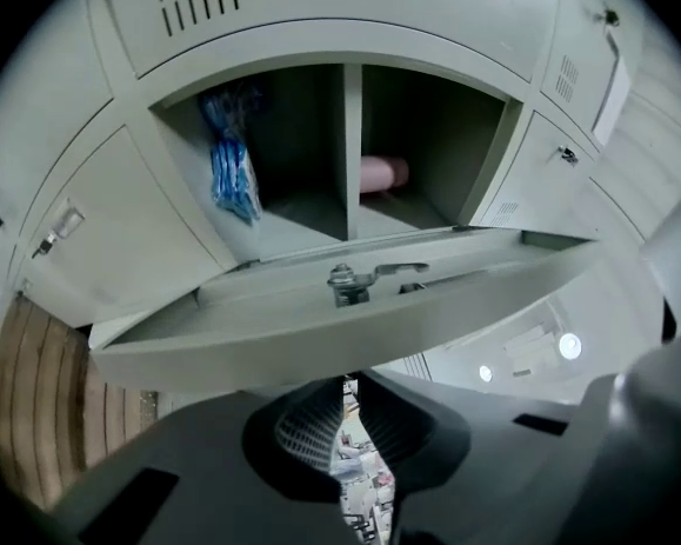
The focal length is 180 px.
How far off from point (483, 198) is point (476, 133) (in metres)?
0.113

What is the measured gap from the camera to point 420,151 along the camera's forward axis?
38.5 cm

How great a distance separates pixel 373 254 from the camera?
296mm

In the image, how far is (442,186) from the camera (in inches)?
13.44

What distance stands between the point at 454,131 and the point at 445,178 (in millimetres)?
100

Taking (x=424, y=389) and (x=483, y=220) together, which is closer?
(x=424, y=389)

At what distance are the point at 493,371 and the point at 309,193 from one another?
6.666 meters

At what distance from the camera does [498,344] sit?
12.579 feet

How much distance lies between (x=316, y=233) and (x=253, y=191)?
0.476 feet

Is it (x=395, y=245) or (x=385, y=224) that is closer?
(x=395, y=245)

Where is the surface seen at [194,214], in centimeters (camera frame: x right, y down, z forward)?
(-17.4, -7.0, 17.5)

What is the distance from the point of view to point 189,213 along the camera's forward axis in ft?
0.563

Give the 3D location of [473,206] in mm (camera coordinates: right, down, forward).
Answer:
(245, -125, 273)

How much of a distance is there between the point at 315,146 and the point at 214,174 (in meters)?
0.340

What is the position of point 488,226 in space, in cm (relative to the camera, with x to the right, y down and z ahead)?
(32.3, -10.4, 31.4)

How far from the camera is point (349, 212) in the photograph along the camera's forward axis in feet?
0.989

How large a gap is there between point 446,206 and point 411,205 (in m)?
0.091

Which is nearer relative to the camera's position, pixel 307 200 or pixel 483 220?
pixel 483 220

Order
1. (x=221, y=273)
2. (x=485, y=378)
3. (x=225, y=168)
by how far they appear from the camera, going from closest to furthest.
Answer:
(x=225, y=168)
(x=221, y=273)
(x=485, y=378)

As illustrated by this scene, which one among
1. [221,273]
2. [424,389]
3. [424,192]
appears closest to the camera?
[424,389]

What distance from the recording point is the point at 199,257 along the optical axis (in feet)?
0.729

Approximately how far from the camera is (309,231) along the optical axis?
0.369 m

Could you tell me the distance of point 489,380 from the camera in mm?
3968
